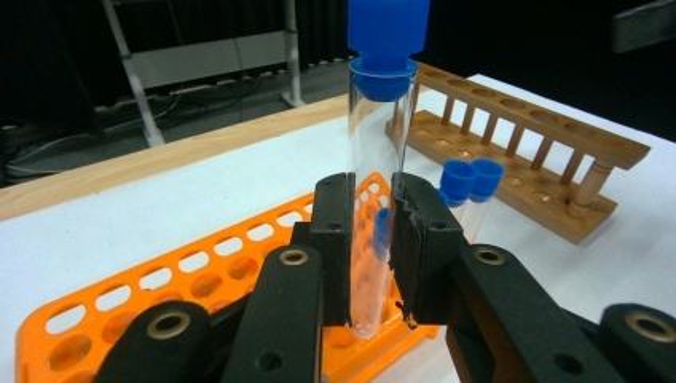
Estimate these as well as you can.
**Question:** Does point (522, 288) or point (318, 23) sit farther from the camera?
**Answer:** point (318, 23)

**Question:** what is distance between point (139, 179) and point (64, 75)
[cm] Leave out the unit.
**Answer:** 127.7

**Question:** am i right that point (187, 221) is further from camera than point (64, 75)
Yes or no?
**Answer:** No

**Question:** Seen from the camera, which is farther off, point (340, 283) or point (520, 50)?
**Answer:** point (520, 50)

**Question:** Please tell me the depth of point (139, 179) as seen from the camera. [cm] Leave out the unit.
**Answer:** 38.8

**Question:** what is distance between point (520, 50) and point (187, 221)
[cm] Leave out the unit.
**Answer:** 109.7

